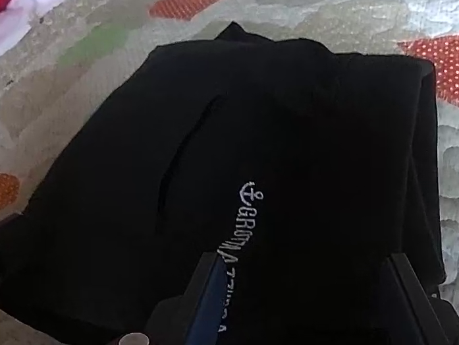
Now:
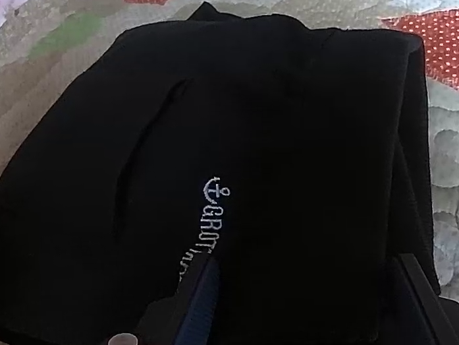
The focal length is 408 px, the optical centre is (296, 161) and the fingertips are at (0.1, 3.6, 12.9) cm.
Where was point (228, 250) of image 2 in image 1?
[256, 247]
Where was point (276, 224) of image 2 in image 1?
[307, 225]
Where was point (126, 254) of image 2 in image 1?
[171, 250]
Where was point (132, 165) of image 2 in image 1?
[176, 170]
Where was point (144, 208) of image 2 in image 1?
[188, 209]
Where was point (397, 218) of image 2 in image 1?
[410, 223]
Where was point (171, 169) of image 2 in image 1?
[208, 175]
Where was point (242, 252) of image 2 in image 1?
[276, 249]
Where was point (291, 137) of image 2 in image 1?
[320, 150]
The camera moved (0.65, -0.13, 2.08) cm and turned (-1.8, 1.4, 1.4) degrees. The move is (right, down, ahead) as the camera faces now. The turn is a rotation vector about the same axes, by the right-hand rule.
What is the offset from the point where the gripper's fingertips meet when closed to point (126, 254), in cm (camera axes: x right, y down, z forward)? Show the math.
Match in image 1: (171, 250)
Lens distortion: too large to triangulate
Depth by eye ≈ 13.4 cm
Right of the camera ≈ -6.0 cm
Down from the camera ≈ 3.3 cm
From the fingertips = (right, down, depth) - fingertips = (-6.0, 3.3, 13.4) - (0.1, 3.6, 12.9) = (-6.1, -0.3, 0.5) cm
Between the fingers? no
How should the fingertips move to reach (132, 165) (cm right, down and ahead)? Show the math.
Match in image 1: (176, 170)
Lens distortion: too large to triangulate
Depth by eye ≈ 15.3 cm
Right of the camera ≈ -6.5 cm
Down from the camera ≈ 0.1 cm
From the fingertips = (right, down, depth) - fingertips = (-6.5, 0.1, 15.3) - (0.1, 3.6, 12.9) = (-6.6, -3.5, 2.4) cm
Between the fingers? no
